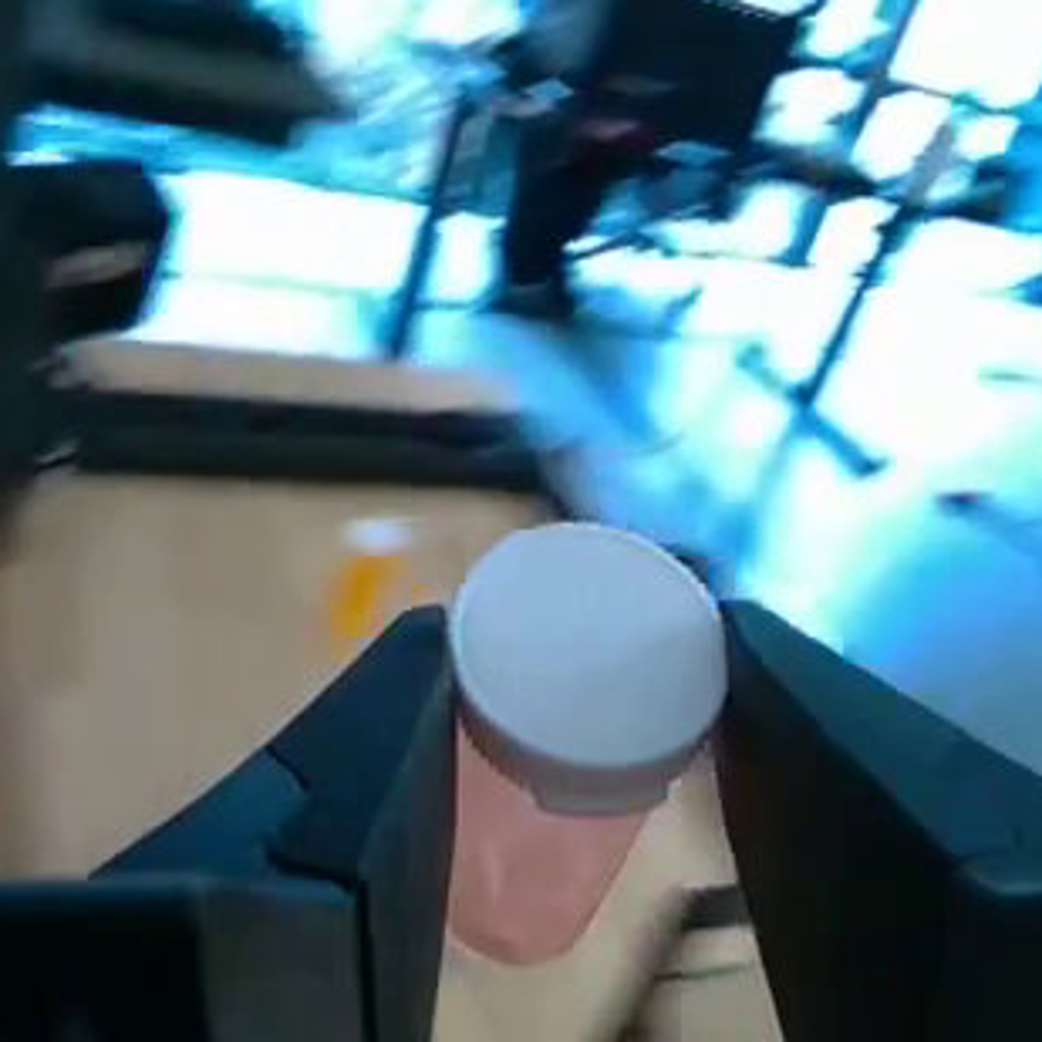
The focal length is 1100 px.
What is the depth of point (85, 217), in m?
0.311
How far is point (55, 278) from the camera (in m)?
0.311
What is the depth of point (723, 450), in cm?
300.2
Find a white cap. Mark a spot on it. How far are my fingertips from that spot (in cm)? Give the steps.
Where the fingertips would meet: pixel (594, 648), depth ≈ 10.9 cm
White cap: pixel (588, 649), depth ≈ 9.8 cm
Ahead = object depth - fingertip depth = 9.8 - 10.9 = -1.1 cm
Right of the fingertips ≈ -0.2 cm
Down from the fingertips ≈ -0.2 cm
Distance = sqrt(ahead^2 + right^2 + down^2) = sqrt((-1.1)^2 + (-0.2)^2 + (-0.2)^2) = 1.1 cm
